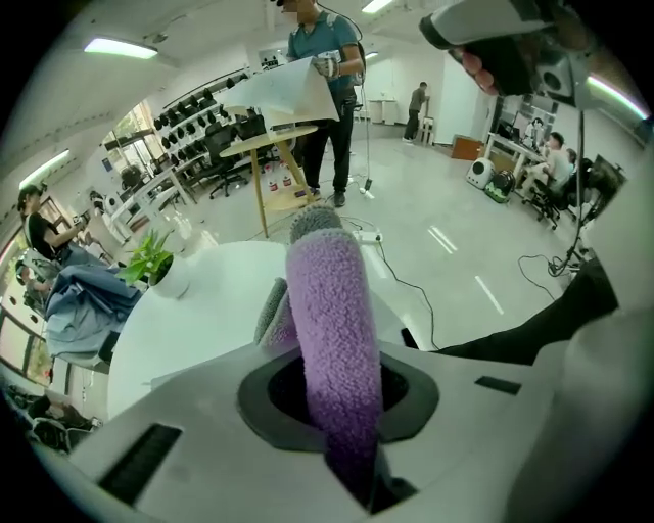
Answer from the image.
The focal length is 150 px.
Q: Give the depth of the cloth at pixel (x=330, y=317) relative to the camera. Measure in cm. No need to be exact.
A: 6
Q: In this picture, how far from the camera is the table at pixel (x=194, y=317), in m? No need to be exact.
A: 0.14
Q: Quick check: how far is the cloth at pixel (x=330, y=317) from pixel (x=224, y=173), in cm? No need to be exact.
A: 282
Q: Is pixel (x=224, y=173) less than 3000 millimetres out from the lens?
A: Yes.
